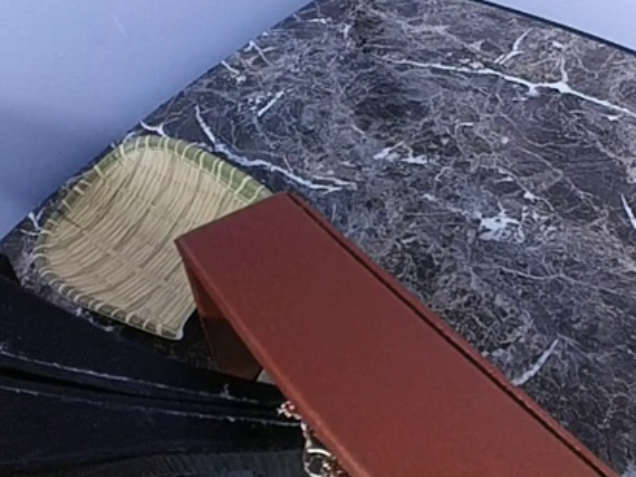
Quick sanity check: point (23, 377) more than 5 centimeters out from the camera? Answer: yes
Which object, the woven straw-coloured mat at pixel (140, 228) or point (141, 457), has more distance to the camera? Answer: The woven straw-coloured mat at pixel (140, 228) is deeper.
